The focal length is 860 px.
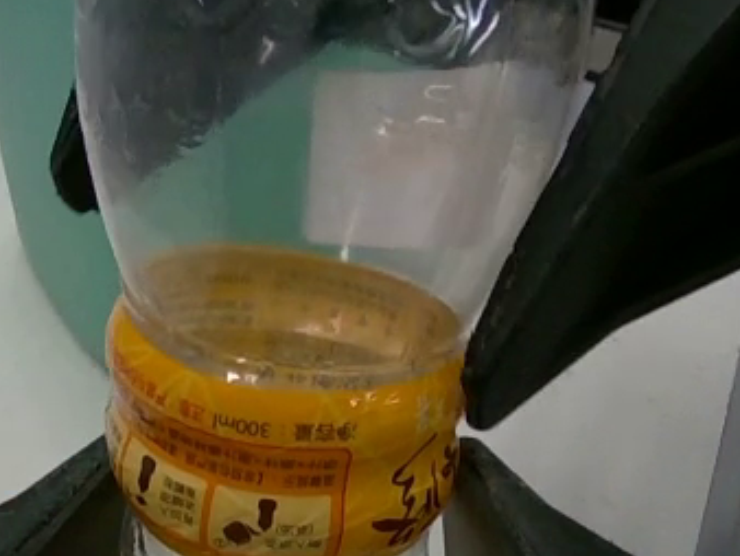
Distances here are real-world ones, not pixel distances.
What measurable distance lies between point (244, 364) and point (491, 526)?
0.037m

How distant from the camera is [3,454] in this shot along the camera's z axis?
0.444 m

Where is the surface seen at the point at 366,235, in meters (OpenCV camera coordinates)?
(-0.001, -0.005, 0.114)

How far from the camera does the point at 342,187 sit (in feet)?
0.367

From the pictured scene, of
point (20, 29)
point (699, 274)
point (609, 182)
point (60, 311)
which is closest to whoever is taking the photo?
point (609, 182)

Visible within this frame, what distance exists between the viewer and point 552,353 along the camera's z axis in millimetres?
112

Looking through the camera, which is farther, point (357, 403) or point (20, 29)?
point (20, 29)

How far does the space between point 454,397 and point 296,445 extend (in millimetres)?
24

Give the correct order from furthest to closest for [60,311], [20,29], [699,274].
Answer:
[60,311] → [20,29] → [699,274]

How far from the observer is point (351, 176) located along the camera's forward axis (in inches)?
4.39

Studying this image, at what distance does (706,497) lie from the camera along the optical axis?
52.6 centimetres

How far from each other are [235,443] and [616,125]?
61 mm

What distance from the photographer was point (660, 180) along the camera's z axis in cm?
11.2

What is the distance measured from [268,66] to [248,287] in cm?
2.8

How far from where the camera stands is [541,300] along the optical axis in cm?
10.9

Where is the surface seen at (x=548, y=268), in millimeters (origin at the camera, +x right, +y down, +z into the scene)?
(22, -1, 109)

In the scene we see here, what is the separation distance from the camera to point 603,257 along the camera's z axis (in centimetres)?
11.0

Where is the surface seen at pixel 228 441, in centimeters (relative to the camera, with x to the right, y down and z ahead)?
(-1.8, 2.1, 10.7)

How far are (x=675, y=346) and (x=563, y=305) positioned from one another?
0.537 meters

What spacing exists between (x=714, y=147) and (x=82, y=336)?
16.79 inches

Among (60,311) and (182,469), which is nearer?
(182,469)

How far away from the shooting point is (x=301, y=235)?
0.372 feet
